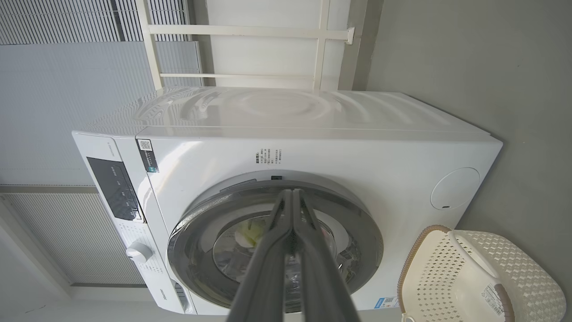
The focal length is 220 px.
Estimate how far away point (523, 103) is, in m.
0.38
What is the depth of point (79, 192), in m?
1.35
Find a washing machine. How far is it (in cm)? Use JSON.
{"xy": [197, 152], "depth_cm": 37.3}
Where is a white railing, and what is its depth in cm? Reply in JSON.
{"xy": [320, 34], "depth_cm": 94.3}
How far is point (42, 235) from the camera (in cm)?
151.2
